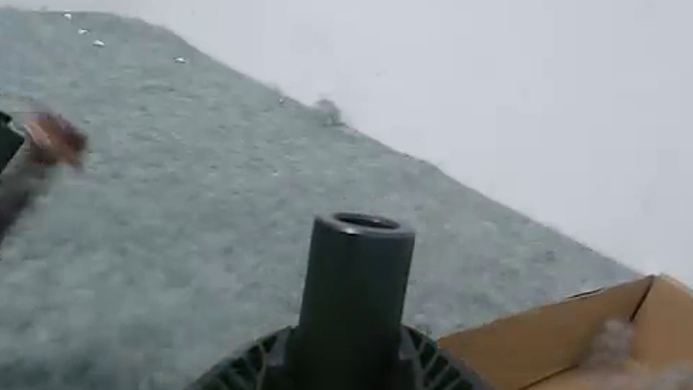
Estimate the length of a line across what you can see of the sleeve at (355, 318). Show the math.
Actual size ≈ 1.9 cm
Opposite edges: (299, 311), (400, 325)
Apparent size = √((400 - 299)² + (325 - 311)²) = 102 px
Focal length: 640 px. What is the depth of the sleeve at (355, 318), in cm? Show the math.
Depth = focal length × actual size / apparent size = 640 × 1.9 / 102 = 11.9 cm
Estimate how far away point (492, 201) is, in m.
0.48
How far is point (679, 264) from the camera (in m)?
0.40
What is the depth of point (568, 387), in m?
0.27
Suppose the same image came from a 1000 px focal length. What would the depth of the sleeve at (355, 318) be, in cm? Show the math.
Depth = focal length × actual size / apparent size = 1000 × 1.9 / 102 = 18.6 cm
